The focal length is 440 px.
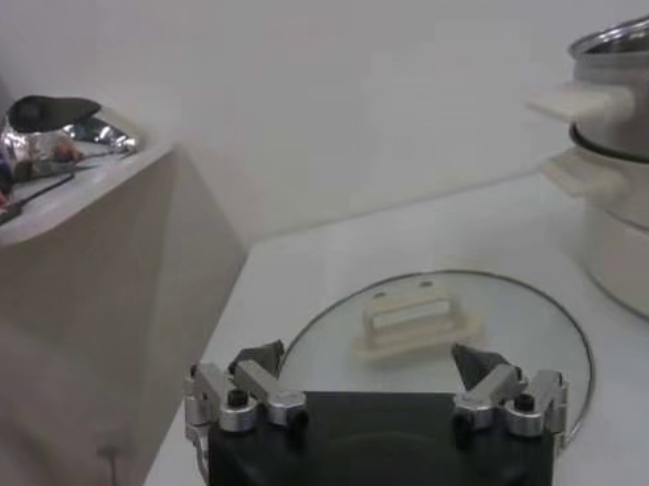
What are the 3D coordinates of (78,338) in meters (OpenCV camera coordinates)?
(-0.489, 0.191, 0.893)

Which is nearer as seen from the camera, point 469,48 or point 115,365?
point 469,48

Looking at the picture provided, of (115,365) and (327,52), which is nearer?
(327,52)

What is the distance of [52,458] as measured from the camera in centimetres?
106.5

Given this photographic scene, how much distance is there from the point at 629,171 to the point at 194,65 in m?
0.573

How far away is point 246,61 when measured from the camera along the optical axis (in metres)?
0.638

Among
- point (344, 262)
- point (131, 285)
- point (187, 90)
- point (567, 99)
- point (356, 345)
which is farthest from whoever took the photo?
point (131, 285)

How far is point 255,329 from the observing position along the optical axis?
0.516m

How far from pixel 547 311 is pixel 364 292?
200 millimetres

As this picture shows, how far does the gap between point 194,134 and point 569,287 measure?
0.565 m

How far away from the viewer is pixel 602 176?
1.047ft

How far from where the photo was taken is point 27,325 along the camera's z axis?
2.904 feet

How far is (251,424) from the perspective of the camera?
14.4cm

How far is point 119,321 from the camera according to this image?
868mm

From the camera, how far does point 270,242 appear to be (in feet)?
2.401

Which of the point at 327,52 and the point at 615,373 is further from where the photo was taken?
the point at 327,52

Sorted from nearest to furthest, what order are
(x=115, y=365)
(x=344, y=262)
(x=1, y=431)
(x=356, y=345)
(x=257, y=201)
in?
1. (x=356, y=345)
2. (x=344, y=262)
3. (x=257, y=201)
4. (x=115, y=365)
5. (x=1, y=431)

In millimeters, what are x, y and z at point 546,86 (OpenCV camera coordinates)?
(328, -231, 620)

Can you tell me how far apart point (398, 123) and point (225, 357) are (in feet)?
1.377

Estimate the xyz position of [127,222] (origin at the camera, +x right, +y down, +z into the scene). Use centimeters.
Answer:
(-33.8, -3.5, 76.9)

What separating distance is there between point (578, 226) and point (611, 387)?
0.828 ft

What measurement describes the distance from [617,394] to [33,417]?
1149mm

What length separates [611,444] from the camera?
0.899ft
